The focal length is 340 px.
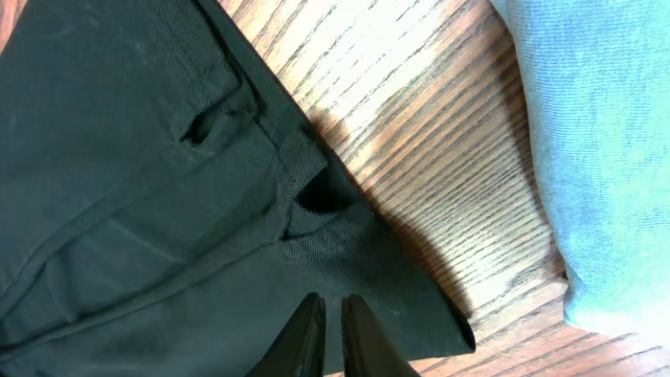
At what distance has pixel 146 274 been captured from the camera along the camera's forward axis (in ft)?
0.710

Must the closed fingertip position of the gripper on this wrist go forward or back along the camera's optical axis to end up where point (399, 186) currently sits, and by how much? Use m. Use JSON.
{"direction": "forward", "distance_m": 0.052}

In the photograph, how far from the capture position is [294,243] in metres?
0.157

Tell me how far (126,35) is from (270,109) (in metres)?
0.074

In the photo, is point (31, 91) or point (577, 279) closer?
point (577, 279)

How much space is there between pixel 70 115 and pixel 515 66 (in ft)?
0.686

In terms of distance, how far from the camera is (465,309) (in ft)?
0.541

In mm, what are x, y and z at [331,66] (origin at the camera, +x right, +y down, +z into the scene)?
(0, -47, 133)

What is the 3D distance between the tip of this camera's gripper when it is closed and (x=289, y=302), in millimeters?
102

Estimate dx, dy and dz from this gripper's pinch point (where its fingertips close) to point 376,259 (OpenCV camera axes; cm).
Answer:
(2.0, -0.2, 6.1)

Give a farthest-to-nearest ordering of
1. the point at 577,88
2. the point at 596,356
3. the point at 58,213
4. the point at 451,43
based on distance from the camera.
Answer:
the point at 58,213
the point at 596,356
the point at 451,43
the point at 577,88

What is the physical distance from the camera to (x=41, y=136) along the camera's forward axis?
18.8 cm

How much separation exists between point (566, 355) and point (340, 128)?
15.1cm

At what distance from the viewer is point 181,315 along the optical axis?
222 millimetres

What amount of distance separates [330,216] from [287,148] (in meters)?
0.035

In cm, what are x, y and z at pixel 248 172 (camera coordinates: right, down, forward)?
(-4.0, -0.7, 16.2)

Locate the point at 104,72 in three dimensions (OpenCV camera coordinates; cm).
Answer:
(-10.9, -5.5, 16.1)

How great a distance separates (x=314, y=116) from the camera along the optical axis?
0.144 meters

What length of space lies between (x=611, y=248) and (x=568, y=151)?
0.039m

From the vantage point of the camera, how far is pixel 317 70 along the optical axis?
0.444 feet

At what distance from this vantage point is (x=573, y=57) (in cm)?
8.6

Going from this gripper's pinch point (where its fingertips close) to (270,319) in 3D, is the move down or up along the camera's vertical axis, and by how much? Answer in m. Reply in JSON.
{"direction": "down", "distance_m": 0.043}

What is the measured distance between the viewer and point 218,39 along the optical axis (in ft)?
0.457

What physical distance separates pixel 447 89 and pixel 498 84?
17mm

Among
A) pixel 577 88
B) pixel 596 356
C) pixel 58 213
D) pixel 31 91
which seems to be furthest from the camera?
pixel 58 213

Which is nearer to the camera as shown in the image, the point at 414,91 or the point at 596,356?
the point at 414,91

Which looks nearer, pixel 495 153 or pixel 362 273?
pixel 495 153
